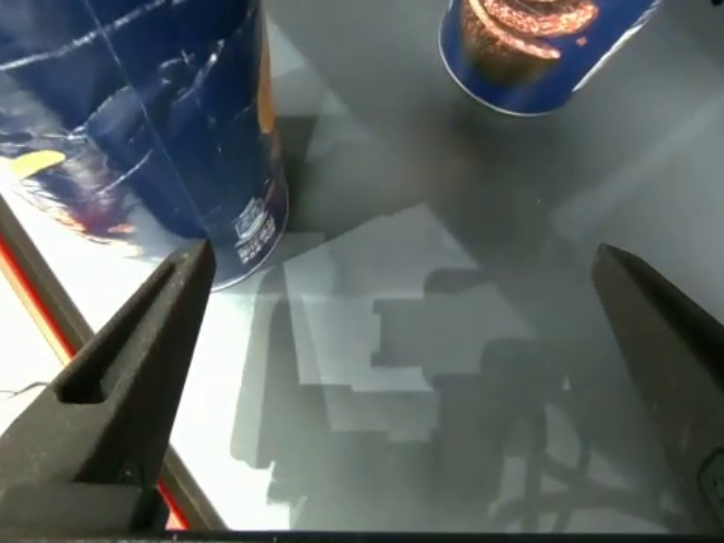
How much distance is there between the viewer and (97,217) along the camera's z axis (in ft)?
0.343

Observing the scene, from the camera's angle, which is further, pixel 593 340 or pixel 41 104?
pixel 593 340

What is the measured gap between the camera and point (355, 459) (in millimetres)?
167

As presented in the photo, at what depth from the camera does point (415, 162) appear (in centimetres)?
20.2

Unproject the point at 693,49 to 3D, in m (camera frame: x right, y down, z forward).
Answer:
(0.156, -0.105, 0.227)

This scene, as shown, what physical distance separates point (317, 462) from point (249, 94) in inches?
4.78

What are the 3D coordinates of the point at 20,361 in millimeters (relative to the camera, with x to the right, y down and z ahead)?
(-117, 31, 171)

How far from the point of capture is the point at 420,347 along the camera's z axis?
0.180 m

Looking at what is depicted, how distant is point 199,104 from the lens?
0.083 meters

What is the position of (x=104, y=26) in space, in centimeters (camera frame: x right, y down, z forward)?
(-3.2, -3.1, 6.2)

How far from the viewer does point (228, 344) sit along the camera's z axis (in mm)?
175

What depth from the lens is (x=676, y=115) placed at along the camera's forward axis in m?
0.220

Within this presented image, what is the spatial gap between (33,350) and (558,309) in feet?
0.627

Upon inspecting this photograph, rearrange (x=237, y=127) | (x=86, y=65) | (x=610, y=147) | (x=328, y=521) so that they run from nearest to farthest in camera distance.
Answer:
(x=86, y=65) → (x=237, y=127) → (x=328, y=521) → (x=610, y=147)

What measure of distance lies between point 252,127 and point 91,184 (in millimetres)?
34

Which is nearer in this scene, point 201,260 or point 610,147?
point 201,260

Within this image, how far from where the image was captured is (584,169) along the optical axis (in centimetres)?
20.8

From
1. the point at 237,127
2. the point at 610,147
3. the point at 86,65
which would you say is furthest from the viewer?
the point at 610,147

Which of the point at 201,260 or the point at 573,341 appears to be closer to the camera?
the point at 201,260

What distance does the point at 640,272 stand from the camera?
101 millimetres

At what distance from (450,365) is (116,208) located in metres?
0.123

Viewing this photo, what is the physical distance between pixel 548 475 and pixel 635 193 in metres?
0.123

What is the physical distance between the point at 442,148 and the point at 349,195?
45mm
